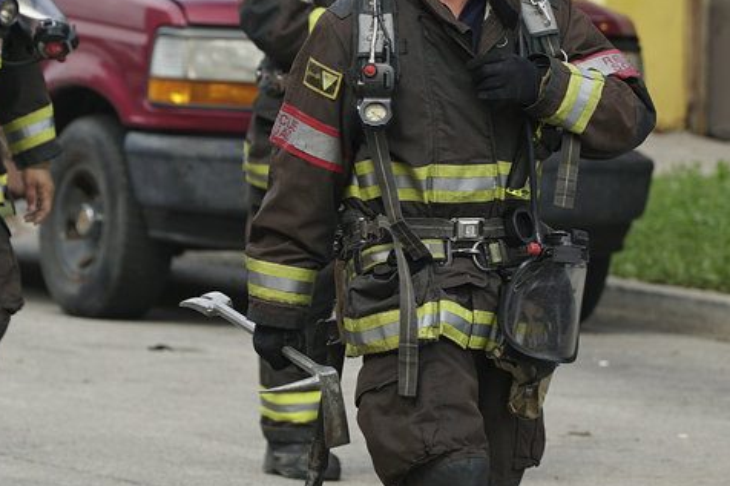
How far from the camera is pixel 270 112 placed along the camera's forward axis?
51.7 feet

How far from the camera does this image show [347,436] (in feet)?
34.0

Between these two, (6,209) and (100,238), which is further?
(100,238)

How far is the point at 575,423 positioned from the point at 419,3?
26.0 feet

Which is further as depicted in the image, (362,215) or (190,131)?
(190,131)

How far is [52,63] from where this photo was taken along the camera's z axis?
21.5 metres

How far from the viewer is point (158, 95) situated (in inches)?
815

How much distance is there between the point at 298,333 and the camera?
33.8 feet

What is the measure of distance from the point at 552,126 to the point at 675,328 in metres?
12.3

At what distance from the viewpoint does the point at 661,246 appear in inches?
954

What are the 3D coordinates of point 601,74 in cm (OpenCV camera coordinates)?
(48, -34, 1044)

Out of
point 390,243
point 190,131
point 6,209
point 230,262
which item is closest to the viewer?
point 390,243

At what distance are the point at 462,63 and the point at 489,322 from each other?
520mm

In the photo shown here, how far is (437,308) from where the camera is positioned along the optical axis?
9.96 meters

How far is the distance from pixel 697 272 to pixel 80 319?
298 centimetres

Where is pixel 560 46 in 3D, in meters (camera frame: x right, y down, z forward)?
(0.40, -0.40, 10.44)

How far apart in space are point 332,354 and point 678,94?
2436 centimetres

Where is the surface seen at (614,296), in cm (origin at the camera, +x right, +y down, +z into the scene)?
(112, 24, 2316)

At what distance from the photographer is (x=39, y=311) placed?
22145 mm

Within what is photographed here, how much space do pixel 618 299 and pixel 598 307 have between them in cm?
49

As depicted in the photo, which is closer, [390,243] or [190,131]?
[390,243]

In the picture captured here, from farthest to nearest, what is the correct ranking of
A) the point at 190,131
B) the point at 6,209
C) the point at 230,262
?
the point at 230,262
the point at 190,131
the point at 6,209

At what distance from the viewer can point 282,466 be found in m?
15.9
